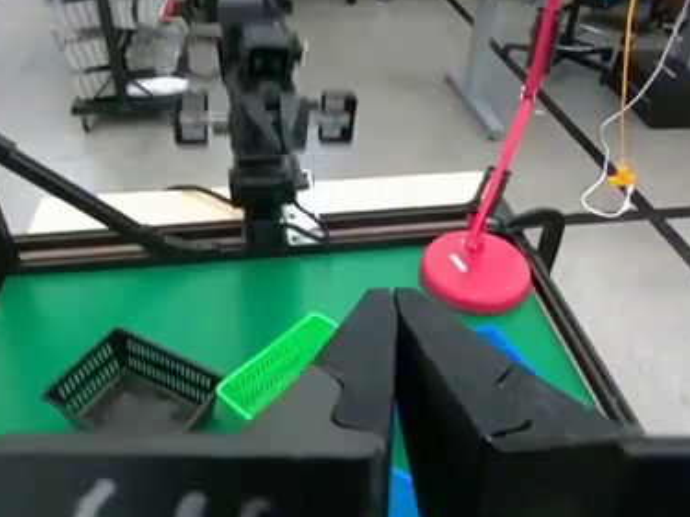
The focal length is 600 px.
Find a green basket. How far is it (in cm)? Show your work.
Pixel: (265, 374)
Endpoints: (217, 416), (329, 321)
Span in the image = √((329 - 217)² + (416 - 321)²) = 147 px
True span ≈ 16.1 cm
Depth = focal length · true span / span in the image = 600 · 16.1 / 147 = 65.7 cm
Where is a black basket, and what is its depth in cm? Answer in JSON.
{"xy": [135, 389], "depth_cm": 66.9}
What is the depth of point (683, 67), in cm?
299.0
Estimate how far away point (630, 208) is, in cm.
238.2
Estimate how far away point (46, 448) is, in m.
0.035
